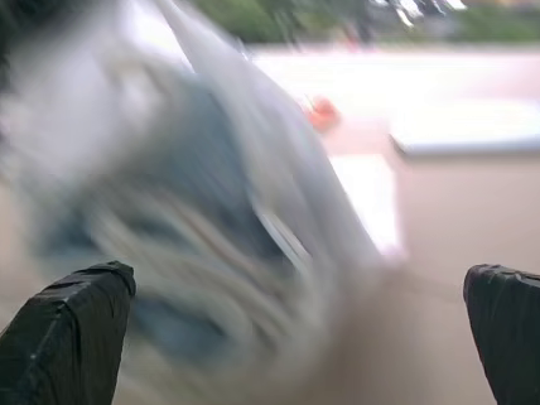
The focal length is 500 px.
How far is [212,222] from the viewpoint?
148 millimetres

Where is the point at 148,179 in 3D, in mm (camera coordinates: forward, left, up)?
(144, 35, 6)

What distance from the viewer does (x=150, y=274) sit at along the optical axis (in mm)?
145

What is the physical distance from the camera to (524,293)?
0.275ft

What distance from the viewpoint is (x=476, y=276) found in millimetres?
102

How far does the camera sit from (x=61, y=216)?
0.483 ft

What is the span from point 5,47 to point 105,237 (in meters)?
0.065

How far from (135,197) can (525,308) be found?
10.4 cm

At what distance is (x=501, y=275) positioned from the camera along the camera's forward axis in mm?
93

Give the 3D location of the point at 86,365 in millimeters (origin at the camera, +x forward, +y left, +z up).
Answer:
(73, 28, -25)

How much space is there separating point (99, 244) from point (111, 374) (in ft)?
0.221

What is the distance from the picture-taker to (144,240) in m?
0.145

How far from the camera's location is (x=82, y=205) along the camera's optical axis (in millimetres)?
146

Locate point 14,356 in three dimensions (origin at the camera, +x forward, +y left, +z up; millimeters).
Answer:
(60, 32, -19)

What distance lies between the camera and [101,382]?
80mm
